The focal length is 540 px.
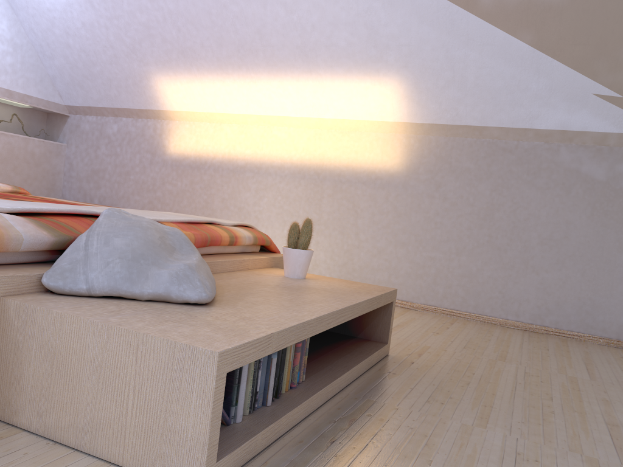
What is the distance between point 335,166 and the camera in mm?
4082

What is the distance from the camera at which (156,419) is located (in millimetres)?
1153

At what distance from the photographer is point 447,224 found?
3755 millimetres

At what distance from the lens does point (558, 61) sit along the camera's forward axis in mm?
3136

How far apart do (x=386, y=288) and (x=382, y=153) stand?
173 cm

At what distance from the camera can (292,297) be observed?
73.6 inches

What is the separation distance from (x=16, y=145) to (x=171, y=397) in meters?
4.33

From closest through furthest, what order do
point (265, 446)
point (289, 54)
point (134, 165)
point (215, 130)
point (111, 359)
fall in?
point (111, 359), point (265, 446), point (289, 54), point (215, 130), point (134, 165)

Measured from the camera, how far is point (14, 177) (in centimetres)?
469

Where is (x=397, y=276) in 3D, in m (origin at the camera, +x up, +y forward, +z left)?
(-0.31, 3.89, -0.62)

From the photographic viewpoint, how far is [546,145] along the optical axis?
3.51 meters

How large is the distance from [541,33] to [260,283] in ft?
7.31

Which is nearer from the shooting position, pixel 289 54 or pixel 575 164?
pixel 575 164

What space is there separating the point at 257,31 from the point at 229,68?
42cm

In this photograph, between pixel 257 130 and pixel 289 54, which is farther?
pixel 257 130

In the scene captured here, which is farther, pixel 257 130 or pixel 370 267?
pixel 257 130

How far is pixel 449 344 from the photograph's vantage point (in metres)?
2.85

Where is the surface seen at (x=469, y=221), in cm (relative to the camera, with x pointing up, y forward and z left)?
(8, 370, -109)

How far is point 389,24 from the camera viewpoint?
11.0 ft

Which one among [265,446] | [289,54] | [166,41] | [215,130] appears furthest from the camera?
[215,130]

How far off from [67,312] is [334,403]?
89 cm

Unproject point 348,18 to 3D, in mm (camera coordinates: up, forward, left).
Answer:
(1370, 3437, -234)

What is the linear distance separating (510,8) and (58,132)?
4.17m
